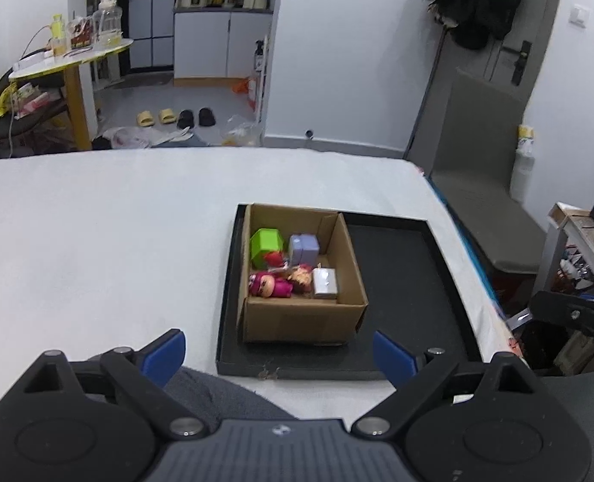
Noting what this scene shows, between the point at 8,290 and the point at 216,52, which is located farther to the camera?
the point at 216,52

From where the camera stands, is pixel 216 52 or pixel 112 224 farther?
pixel 216 52

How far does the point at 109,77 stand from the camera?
2.42 meters

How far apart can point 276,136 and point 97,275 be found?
143.3cm

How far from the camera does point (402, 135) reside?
70.35 inches

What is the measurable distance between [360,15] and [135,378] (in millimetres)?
1712

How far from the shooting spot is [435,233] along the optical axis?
66.2 centimetres

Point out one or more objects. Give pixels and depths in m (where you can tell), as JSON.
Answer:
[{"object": "grey-clad leg", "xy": [215, 395]}, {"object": "white block", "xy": [325, 283], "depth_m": 0.475}, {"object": "brown cardboard box", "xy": [305, 318], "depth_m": 0.372}, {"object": "yellow-legged side table", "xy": [69, 61], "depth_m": 0.752}, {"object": "lilac block", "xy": [304, 248], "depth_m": 0.492}, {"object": "white table", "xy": [91, 237], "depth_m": 0.511}]

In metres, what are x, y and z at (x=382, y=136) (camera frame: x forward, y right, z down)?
(1.787, 0.508, -0.619)

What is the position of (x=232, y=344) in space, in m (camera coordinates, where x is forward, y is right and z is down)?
(0.407, -0.085, 0.138)

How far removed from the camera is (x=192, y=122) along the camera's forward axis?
5.916 feet

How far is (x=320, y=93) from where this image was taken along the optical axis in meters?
1.57

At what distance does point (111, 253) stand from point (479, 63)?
155.2 centimetres

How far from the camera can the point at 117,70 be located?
2.43 meters

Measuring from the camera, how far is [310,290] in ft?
1.58

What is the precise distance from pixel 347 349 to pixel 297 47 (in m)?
1.47

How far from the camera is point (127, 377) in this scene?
0.235ft

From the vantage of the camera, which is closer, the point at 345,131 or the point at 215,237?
the point at 215,237
